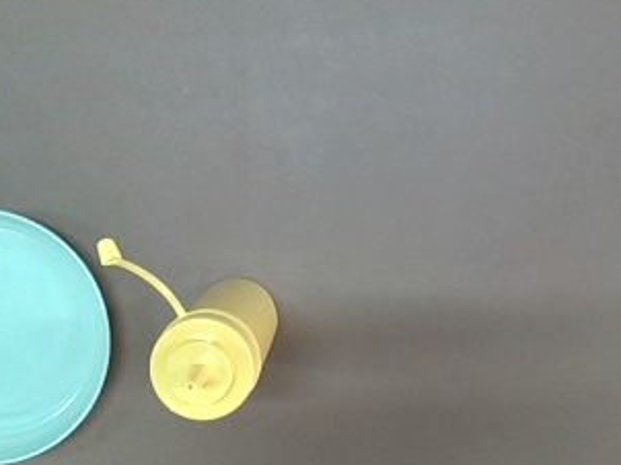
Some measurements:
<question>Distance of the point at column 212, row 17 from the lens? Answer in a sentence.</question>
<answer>The camera is separated from the point at column 212, row 17 by 0.611 metres.</answer>
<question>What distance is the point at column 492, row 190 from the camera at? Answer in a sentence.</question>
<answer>From the viewpoint of this photo, the point at column 492, row 190 is 0.611 metres away.</answer>
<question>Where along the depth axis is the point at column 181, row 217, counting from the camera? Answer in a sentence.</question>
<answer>The range from the camera to the point at column 181, row 217 is 0.623 metres.</answer>
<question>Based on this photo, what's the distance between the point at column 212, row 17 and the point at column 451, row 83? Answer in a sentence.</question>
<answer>distance from the point at column 212, row 17 to the point at column 451, row 83 is roughly 0.189 metres</answer>
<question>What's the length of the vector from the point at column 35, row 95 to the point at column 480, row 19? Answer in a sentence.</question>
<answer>A string stretched from the point at column 35, row 95 to the point at column 480, row 19 would measure 0.346 metres.</answer>
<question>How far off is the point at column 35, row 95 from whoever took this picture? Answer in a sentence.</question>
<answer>From the viewpoint of this photo, the point at column 35, row 95 is 0.621 metres away.</answer>
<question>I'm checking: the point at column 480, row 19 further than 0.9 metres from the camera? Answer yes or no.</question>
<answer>No</answer>
